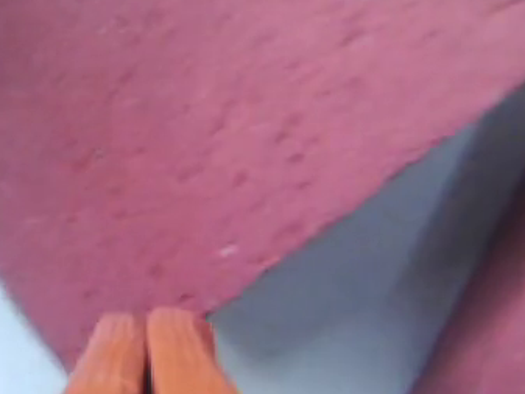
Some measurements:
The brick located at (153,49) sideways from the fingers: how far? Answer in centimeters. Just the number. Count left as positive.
-0.1
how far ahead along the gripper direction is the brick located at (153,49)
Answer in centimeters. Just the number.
2.6
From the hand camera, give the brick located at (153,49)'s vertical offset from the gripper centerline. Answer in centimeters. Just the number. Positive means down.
-4.5
